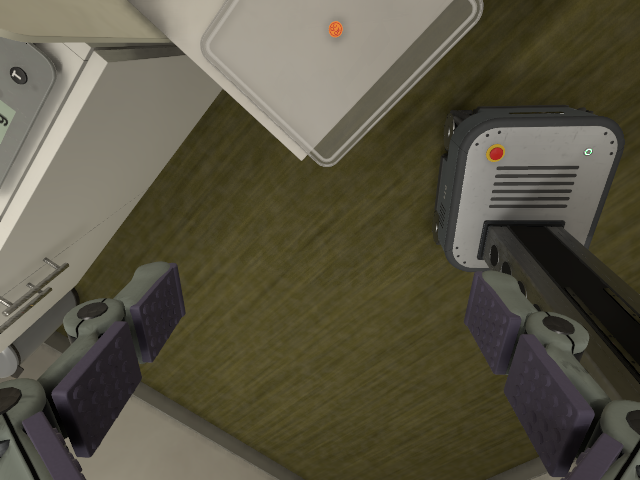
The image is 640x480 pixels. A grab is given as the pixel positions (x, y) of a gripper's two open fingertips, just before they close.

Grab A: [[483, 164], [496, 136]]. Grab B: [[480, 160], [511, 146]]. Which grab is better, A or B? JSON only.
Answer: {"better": "B", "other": "slips"}

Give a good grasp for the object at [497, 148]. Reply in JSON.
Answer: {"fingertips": [[489, 166], [503, 139]]}

